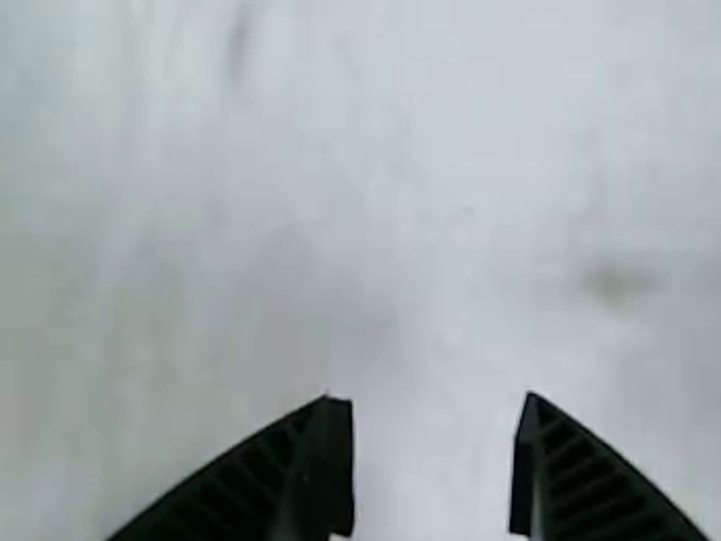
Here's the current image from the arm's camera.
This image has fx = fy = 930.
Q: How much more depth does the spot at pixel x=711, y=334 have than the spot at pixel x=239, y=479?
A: Approx. 1.5in.
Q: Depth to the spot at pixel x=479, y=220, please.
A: Approx. 6.2in.
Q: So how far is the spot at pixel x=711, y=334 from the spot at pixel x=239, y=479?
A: Approx. 3.3in.
